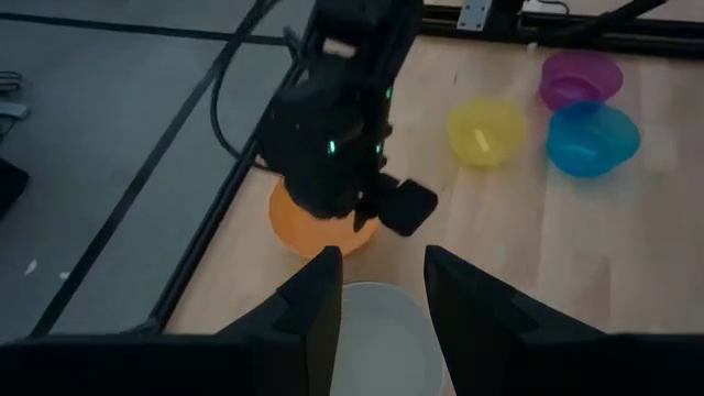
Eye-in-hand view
Q: distance between the surface at x=688, y=177 and the surface at x=627, y=243? Report lengths in metres. Answer in JSON.
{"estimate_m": 0.151}
Taking depth into account, what's the distance between the surface at x=568, y=321 and the surface at x=594, y=77? Report lengths in metres. Answer in JSON.
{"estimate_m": 0.661}
Quick one: the surface at x=594, y=77 nearer the lens than the surface at x=490, y=72? Answer in JSON.
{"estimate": true}
How far is it from the surface at x=175, y=277 over to the surface at x=490, y=72? Report lengths in metres. Answer in JSON.
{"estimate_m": 0.644}
How far is the surface at x=568, y=321 from me, looking through this camera? Report lengths in metres. Answer in JSON.
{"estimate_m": 0.062}
